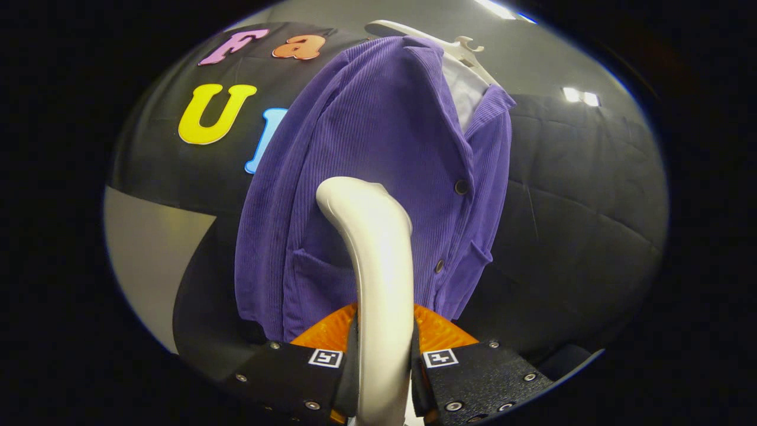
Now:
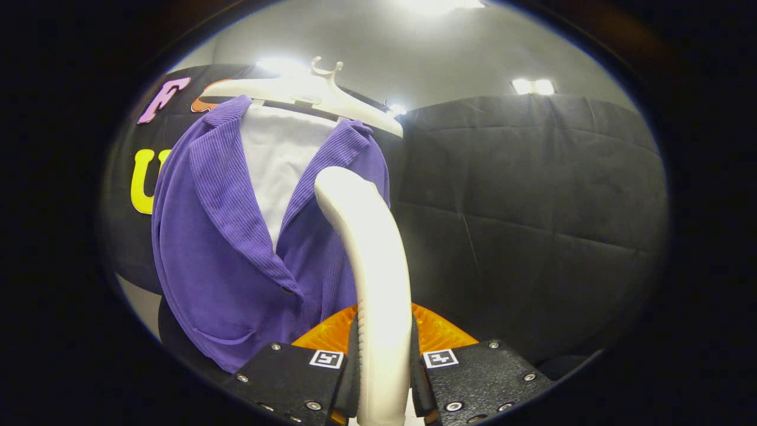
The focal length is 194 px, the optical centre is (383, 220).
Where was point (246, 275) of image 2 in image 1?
[440, 166]
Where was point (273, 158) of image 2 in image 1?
[457, 88]
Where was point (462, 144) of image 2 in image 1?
[530, 130]
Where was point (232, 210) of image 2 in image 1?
[447, 106]
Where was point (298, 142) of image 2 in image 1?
[470, 85]
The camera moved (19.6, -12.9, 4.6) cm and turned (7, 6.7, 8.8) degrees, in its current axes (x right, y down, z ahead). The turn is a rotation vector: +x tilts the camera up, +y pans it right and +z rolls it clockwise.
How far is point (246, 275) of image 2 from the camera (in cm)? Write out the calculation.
Same point in image 1: (440, 166)
Lens distortion: too large to triangulate
Estimated depth ≈ 18.1 cm
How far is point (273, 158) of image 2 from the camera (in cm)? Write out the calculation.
Same point in image 1: (457, 88)
Lens distortion: too large to triangulate
Estimated depth ≈ 21.1 cm
